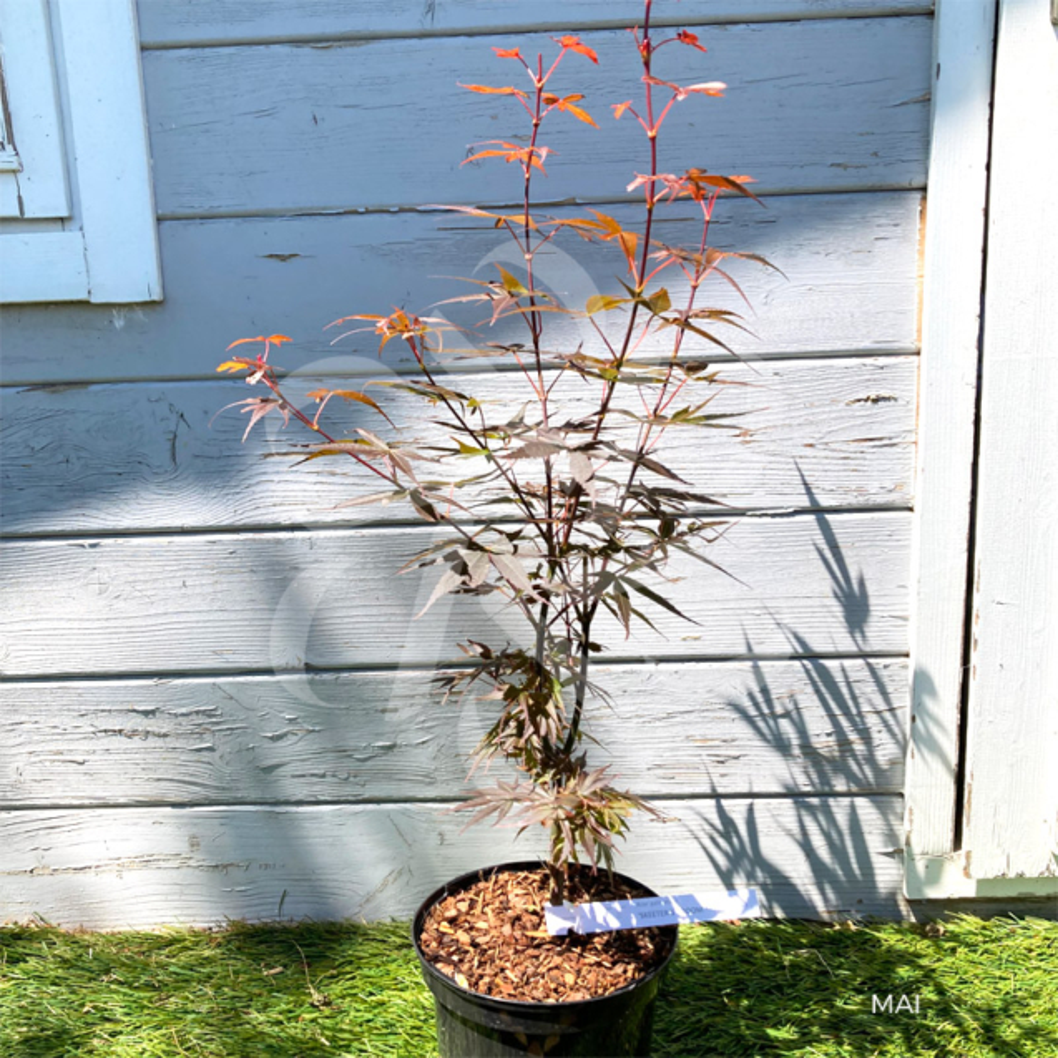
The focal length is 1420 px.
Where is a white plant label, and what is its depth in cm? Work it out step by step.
Pixel: (651, 912)
Edges: (547, 920), (759, 902)
Apparent span = sqrt((759 - 547)**2 + (920 - 902)**2) = 213 px
Actual span ~ 14.7 cm
Distance = focal length * actual span / apparent span = 1420 * 14.7 / 213 = 98.0 cm
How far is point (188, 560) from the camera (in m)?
1.171
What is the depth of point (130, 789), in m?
1.211
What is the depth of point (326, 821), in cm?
121.1
